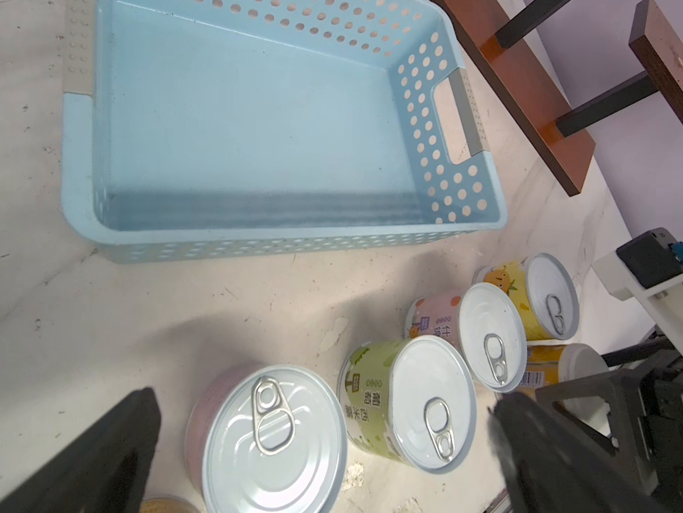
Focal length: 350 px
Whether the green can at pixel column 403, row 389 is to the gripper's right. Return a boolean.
true

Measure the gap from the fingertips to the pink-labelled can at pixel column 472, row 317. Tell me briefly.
20.5 cm from the fingertips.

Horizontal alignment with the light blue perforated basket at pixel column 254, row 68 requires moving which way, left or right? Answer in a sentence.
For the light blue perforated basket, it's left.

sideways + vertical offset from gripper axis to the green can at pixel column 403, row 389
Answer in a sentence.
Aligning the claw with the green can at pixel column 403, row 389 in gripper coordinates takes 4.5 cm to the right and 10.2 cm down.

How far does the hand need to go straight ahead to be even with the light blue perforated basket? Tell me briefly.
The light blue perforated basket: 26.8 cm.

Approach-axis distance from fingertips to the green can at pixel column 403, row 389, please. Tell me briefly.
Roughly 8.5 cm ahead of the tips.

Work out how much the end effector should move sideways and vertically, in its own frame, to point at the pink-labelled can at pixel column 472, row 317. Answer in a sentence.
Aligning the claw with the pink-labelled can at pixel column 472, row 317 in gripper coordinates takes 10.9 cm to the right and 10.0 cm down.

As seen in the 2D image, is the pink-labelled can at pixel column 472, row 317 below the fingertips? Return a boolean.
False.

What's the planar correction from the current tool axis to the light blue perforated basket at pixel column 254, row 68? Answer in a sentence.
Move 6.7 cm to the left and 5.4 cm up.

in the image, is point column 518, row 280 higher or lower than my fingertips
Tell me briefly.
In the image, point column 518, row 280 appears higher than the fingertips.

